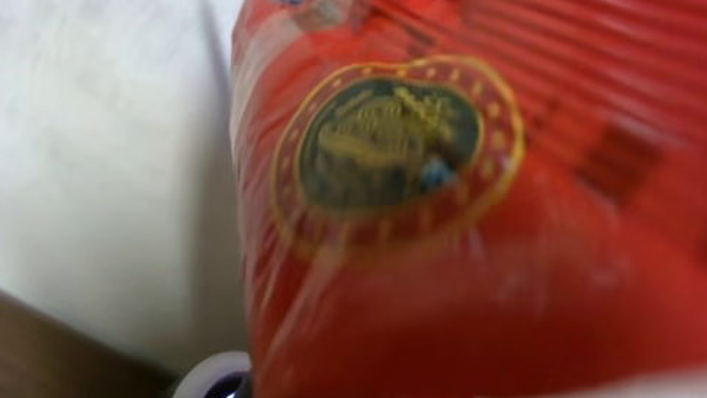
### What's the as-the-crow-flies distance from the spot at (128,177) to the spot at (3,231)? (in meters) Leave out the unit.
0.062

### Looking at this photo, what's the depth of the spot at (15,70)? (in meters) Leave out the unit.
0.172

### Is the spot at (113,353) at a shallower depth than the spot at (128,177)? Yes or no?
No.

### Depth to the spot at (93,160), please. (in meters) Leave out the unit.
0.192

